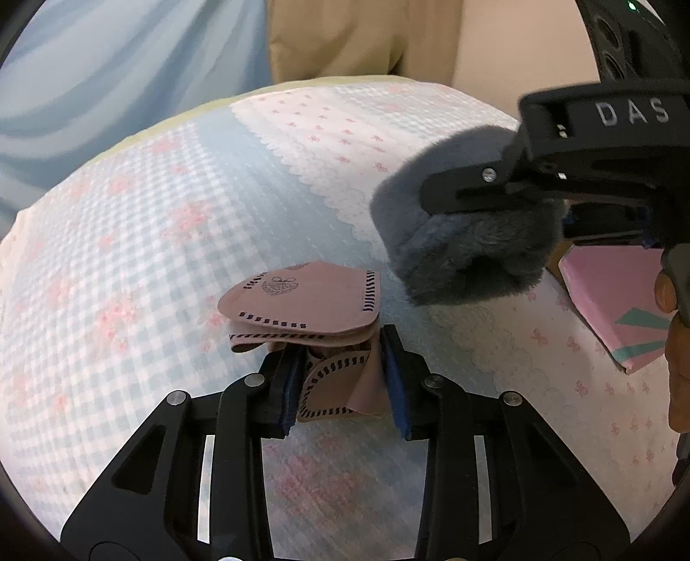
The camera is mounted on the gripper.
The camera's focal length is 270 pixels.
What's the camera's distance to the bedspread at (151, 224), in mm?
About 161 mm.

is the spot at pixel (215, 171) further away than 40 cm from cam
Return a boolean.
False

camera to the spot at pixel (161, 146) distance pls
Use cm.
About 25.5 cm.

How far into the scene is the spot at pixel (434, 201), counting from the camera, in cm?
About 8.8 cm.

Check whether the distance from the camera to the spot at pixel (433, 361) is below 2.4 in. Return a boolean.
False

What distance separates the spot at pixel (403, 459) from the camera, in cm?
About 8.5 cm.

